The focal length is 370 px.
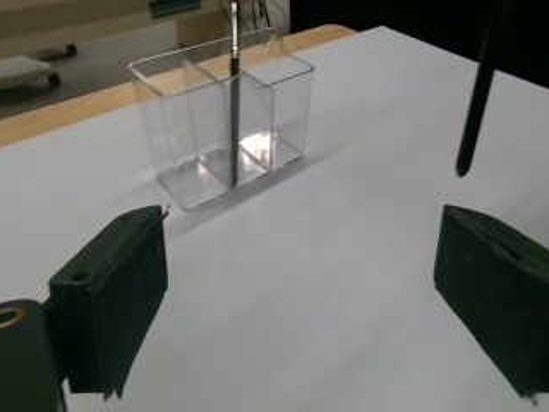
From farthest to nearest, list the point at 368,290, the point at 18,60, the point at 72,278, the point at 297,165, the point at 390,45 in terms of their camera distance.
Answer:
the point at 18,60, the point at 390,45, the point at 297,165, the point at 368,290, the point at 72,278

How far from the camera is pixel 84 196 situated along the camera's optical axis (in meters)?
0.302

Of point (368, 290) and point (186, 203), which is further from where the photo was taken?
point (186, 203)

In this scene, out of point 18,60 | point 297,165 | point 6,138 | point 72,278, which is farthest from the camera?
point 18,60

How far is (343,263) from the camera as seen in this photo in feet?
0.864

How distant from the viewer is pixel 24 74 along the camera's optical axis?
150.9 cm

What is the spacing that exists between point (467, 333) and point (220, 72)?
0.843ft

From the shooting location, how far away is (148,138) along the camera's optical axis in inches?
11.21

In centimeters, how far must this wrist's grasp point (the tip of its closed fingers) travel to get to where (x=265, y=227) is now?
17.3

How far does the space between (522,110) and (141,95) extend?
408mm

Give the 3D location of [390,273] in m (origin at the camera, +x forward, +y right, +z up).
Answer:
(0.258, 0.079, -0.047)

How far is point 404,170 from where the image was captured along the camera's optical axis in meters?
0.339

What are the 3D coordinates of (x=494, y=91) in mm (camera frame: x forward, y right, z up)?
(452, 265, 137)

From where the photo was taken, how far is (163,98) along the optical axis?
222 millimetres

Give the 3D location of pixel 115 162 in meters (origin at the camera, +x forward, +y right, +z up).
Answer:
(0.335, -0.146, 0.040)

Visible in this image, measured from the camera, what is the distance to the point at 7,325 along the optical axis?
58 millimetres

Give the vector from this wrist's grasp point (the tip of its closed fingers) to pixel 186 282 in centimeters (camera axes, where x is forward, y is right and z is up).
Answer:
(13.4, -6.6, -4.5)

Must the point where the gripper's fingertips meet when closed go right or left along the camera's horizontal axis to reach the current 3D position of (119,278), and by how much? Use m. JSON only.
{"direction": "left", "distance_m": 0.037}

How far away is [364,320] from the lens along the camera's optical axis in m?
0.232

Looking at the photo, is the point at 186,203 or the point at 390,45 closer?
the point at 186,203

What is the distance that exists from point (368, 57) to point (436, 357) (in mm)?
418

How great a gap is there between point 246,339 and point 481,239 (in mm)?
168

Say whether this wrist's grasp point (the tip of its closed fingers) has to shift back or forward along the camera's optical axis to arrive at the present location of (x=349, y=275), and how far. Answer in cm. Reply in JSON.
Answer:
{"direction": "forward", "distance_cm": 14.3}

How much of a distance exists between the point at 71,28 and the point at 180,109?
129.2 centimetres

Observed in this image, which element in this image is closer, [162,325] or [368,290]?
[162,325]

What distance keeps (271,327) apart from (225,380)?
4.1cm

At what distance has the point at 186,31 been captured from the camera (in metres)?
1.914
